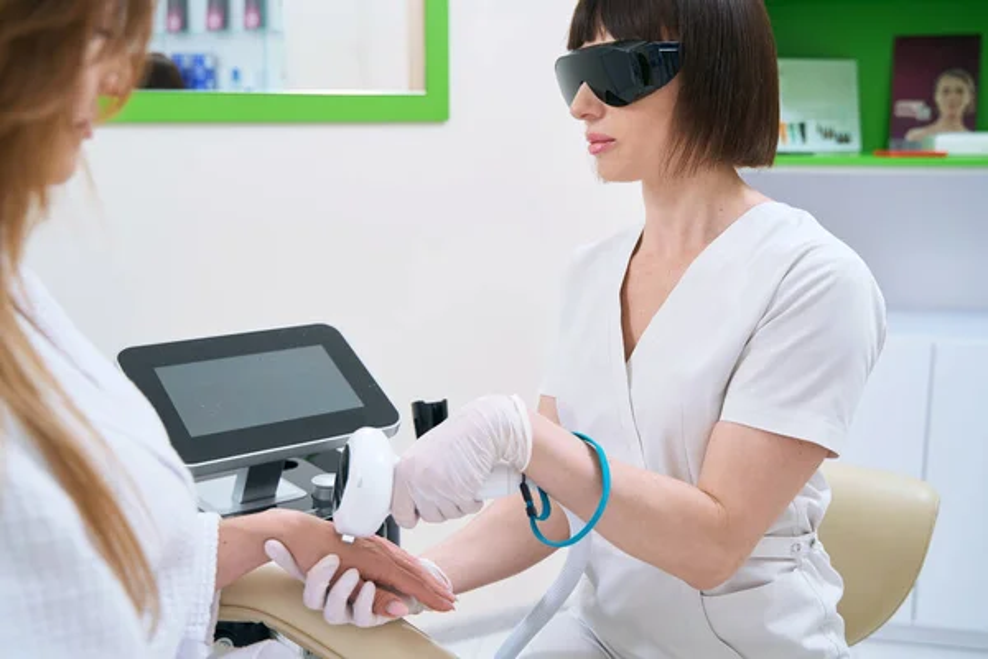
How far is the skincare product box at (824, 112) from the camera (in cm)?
270.5
